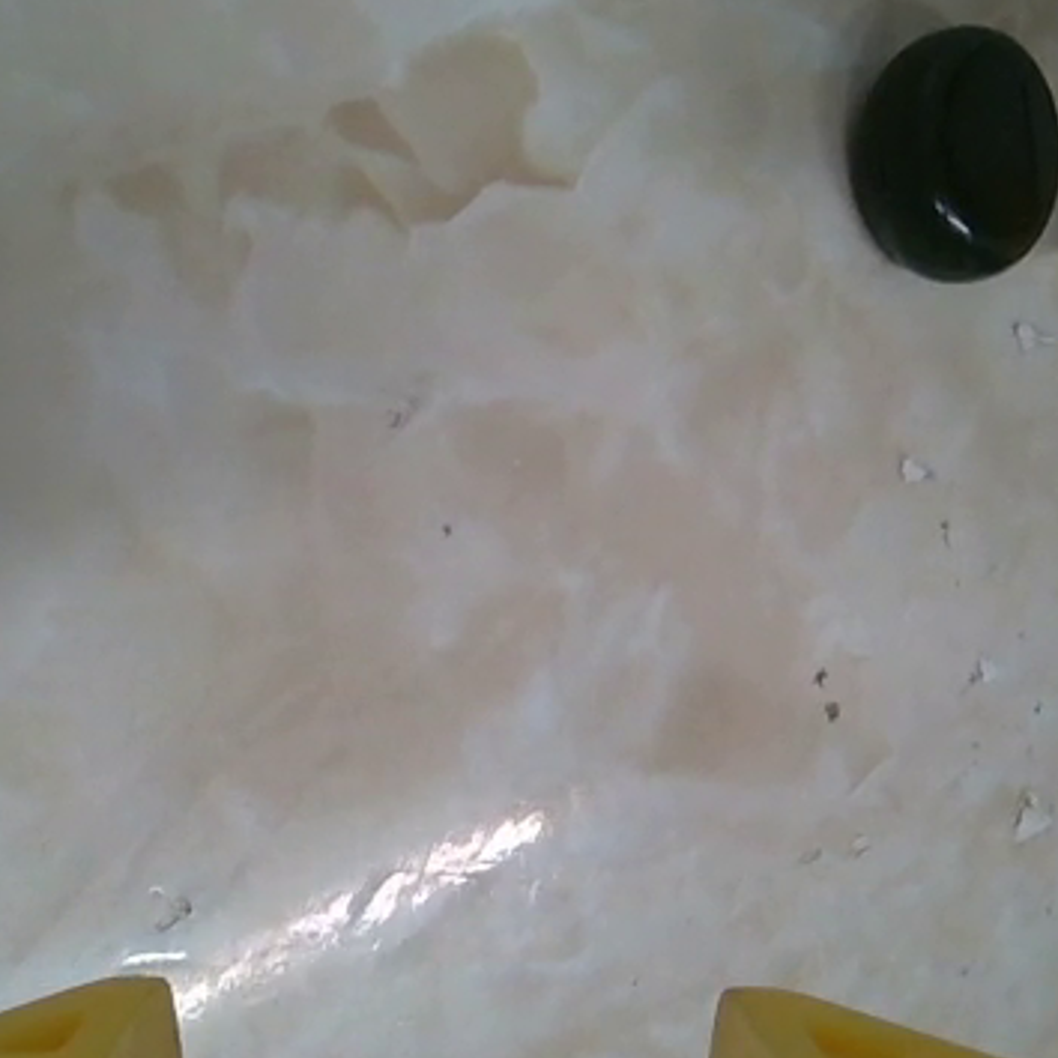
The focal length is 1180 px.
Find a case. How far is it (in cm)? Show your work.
Position in the image: (957, 150)
Edges: (917, 40), (995, 273)
Size in the image = √((995 − 917)² + (273 − 40)²) = 246 px
Physical size ≈ 4.8 cm
Depth = focal length × physical size ÷ size in the image = 1180 × 4.8 ÷ 246 = 23.0 cm
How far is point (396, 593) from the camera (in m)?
0.19
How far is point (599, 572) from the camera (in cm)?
20.9
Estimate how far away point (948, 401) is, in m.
0.26
